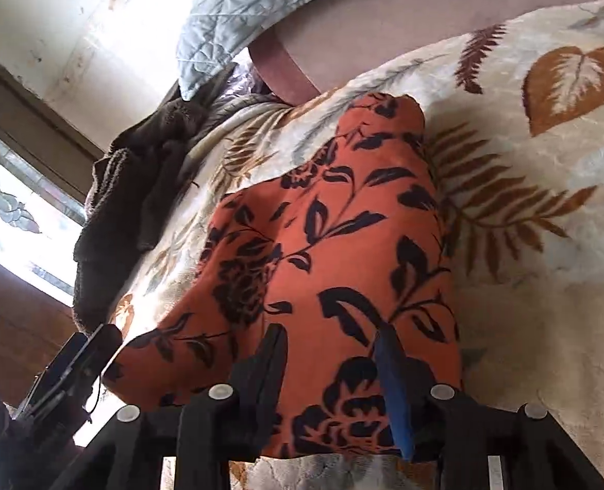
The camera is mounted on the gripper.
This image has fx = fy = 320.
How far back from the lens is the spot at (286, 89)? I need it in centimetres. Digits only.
54.3

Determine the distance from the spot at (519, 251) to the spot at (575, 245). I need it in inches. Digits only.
1.5

